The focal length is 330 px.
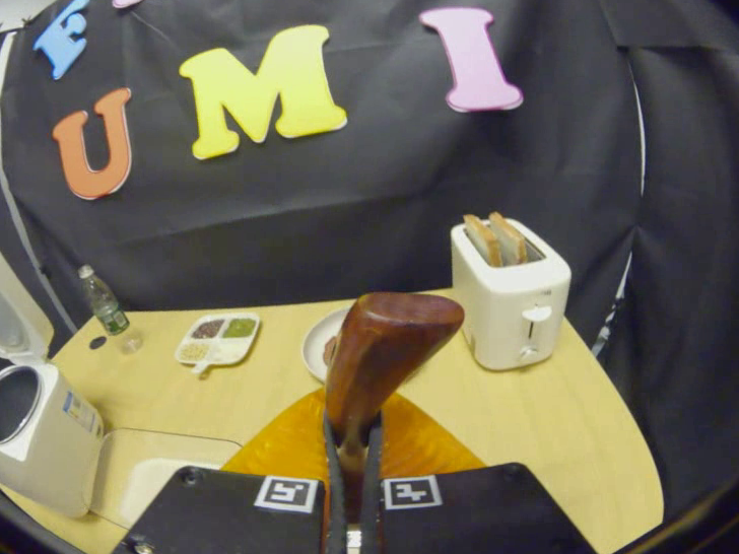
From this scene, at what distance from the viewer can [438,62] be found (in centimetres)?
54.1

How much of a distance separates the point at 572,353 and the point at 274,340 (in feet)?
1.655

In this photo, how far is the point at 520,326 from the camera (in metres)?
0.372

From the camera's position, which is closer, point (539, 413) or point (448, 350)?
point (539, 413)

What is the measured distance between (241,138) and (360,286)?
1.570 feet

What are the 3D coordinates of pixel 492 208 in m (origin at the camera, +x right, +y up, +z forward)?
(0.278, 0.170, 0.681)

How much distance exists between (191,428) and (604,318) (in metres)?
1.102

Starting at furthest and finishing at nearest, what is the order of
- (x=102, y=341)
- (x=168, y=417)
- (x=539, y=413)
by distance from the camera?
(x=102, y=341), (x=168, y=417), (x=539, y=413)

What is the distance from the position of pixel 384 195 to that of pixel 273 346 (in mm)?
412

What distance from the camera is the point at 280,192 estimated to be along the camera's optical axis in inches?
26.53

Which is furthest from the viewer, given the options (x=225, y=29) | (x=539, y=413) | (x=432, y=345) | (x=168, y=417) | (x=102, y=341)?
(x=102, y=341)

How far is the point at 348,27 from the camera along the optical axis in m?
0.514

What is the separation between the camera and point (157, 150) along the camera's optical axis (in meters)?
0.610

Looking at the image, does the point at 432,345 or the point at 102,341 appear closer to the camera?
the point at 432,345

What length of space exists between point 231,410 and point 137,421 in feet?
0.603

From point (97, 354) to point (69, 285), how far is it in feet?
1.446

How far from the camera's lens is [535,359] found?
1.324 ft

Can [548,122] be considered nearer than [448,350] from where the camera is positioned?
No

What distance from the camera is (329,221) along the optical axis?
0.701 metres

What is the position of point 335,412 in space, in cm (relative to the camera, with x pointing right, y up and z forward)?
(-1.1, -5.5, 10.7)

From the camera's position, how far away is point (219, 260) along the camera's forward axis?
0.740 metres

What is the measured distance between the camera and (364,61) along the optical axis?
1.812ft

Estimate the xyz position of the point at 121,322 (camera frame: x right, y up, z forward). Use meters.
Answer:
(-0.510, -0.116, 0.528)
